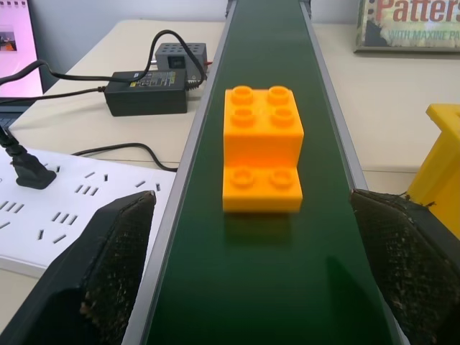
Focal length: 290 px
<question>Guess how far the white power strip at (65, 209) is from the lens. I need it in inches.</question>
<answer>7.7 in or so.</answer>
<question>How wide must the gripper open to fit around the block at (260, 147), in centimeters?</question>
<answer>I'd say 3.2 cm.</answer>
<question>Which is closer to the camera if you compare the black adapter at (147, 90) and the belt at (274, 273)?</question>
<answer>It's the belt.</answer>
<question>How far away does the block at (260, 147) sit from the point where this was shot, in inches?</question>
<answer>Around 4.6 in.</answer>
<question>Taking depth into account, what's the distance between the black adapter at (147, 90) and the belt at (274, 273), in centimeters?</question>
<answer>Around 26.0 cm.</answer>
